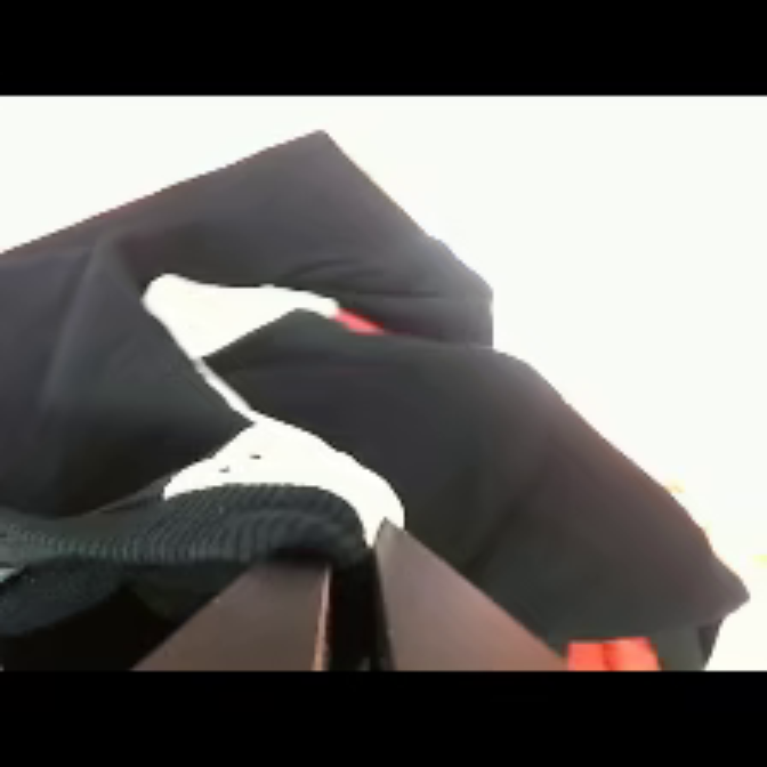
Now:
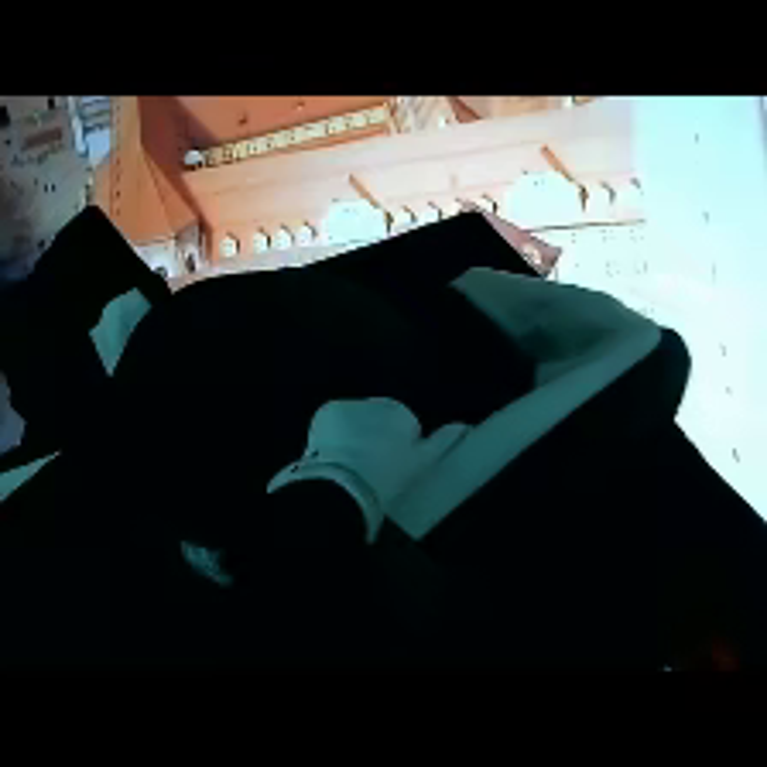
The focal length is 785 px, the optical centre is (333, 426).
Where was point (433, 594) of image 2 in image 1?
on the gripper
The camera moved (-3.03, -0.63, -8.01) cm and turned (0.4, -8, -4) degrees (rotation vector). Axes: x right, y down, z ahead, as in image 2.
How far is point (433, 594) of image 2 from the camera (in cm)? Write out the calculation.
Match in image 1: it moves with the camera, so can't triangulate
Depth ≈ 14.5 cm
